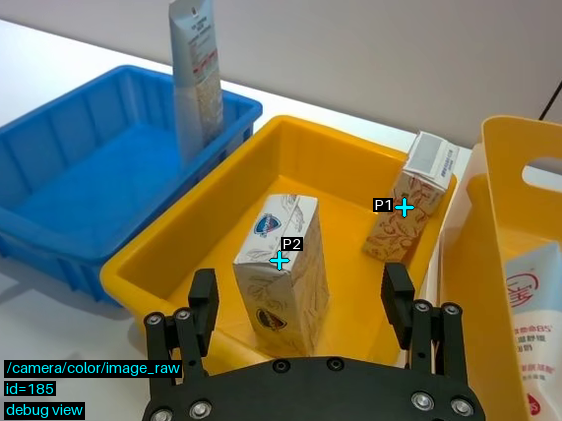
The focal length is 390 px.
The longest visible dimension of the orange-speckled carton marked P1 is 11.1 cm.
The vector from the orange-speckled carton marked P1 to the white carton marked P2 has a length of 13.5 cm.
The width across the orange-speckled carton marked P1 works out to 3.4 cm.
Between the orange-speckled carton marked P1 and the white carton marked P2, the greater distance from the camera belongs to the orange-speckled carton.
